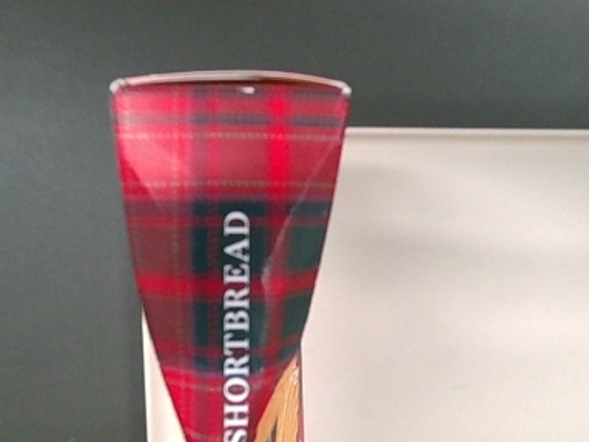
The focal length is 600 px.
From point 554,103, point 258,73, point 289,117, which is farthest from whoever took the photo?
point 554,103

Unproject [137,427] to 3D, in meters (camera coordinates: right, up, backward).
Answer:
(-0.092, -0.121, -0.340)

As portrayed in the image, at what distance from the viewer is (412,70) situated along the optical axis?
0.344 m

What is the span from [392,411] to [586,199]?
6.91 inches

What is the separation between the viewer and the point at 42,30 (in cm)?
31.0

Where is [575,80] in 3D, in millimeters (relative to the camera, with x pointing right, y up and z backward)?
(165, 82, -360)

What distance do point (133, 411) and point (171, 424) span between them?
0.024 meters

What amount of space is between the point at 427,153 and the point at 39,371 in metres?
0.254

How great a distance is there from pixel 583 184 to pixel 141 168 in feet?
1.086

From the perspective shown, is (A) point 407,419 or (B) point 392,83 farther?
(A) point 407,419

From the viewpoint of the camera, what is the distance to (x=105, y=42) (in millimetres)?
316

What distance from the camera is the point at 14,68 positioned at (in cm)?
31.0

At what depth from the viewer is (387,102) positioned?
34.3 cm

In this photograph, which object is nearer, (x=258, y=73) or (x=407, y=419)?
(x=258, y=73)

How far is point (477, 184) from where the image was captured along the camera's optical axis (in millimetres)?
356

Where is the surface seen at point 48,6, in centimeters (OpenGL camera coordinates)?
(-12.7, 11.1, -31.0)

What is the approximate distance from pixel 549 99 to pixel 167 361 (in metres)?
0.318

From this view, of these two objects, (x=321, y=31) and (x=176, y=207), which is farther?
(x=321, y=31)

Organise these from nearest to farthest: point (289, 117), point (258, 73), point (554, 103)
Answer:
1. point (289, 117)
2. point (258, 73)
3. point (554, 103)

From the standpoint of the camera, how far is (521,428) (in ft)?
1.241

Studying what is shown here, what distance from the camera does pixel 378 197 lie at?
1.136 ft

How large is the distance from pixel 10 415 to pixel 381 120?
269 mm

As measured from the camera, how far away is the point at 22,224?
318 millimetres
